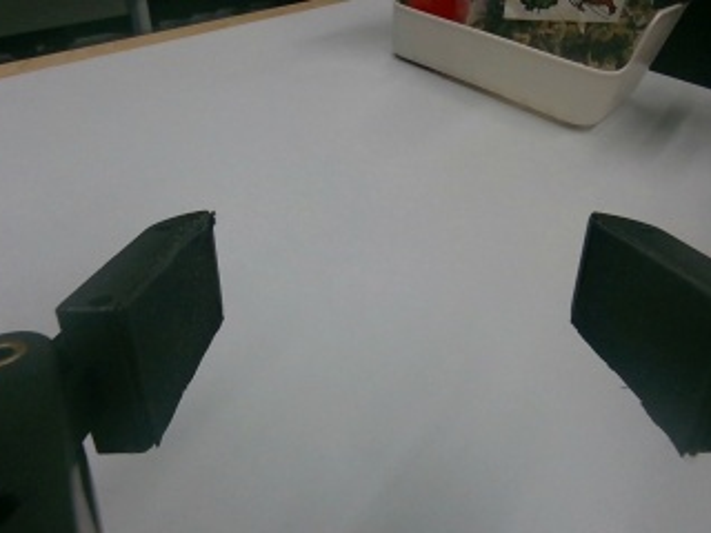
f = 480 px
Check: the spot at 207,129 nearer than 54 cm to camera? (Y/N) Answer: Y
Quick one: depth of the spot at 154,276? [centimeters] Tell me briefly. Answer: It's about 8 cm away.
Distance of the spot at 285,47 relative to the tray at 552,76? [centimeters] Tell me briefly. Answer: roughly 25 cm
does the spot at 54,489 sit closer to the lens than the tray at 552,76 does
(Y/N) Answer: Y
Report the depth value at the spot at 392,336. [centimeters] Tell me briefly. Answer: I'd estimate 22 cm.
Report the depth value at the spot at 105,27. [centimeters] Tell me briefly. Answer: I'd estimate 198 cm.
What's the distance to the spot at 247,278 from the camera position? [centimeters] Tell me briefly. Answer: 24 cm.
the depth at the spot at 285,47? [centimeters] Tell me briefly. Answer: I'd estimate 47 cm.
